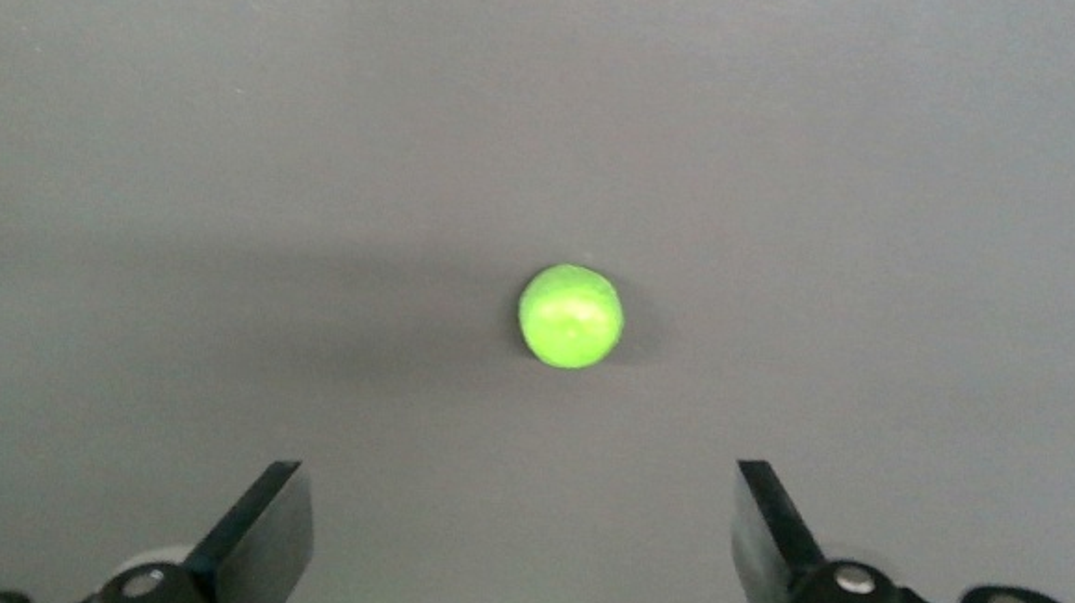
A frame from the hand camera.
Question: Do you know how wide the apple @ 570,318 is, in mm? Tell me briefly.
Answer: The estimated width of the apple @ 570,318 is 75 mm.

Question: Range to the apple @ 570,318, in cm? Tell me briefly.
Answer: The range from the camera to the apple @ 570,318 is 50.4 cm.

